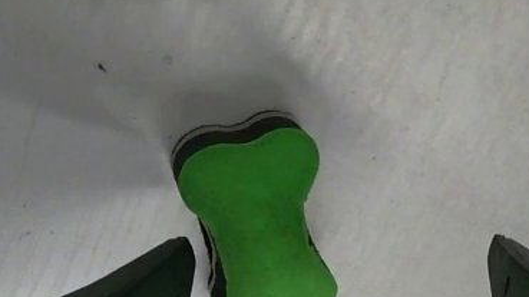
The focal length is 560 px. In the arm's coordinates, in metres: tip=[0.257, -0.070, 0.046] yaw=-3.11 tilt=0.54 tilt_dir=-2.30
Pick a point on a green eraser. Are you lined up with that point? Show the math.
Green eraser: at (245, 175)
Spot straight below the gripper: (311, 207)
Error right in the image: about -0.019 m
Error up in the image: about 0.016 m
Image right, in the arm's axes = (cos(yaw), sin(yaw)) = (cos(-3.11), sin(-3.11)) = (-1.000, -0.032)
Image up, in the arm's axes = (-sin(yaw), cos(yaw)) = (0.032, -1.000)
Move = error right * image right + error up * image up = -0.019 * (-1.000, -0.032) + 0.016 * (0.032, -1.000) = (0.020, -0.015) m
Goal = tip + move = (0.257, -0.070) + (0.020, -0.015) = (0.277, -0.085) m
Distance to move = sqrt(0.020^2 + (-0.015)^2) = 0.025 m
Lined up (within 0.02 m)? 0.025 >= 0.02, so no
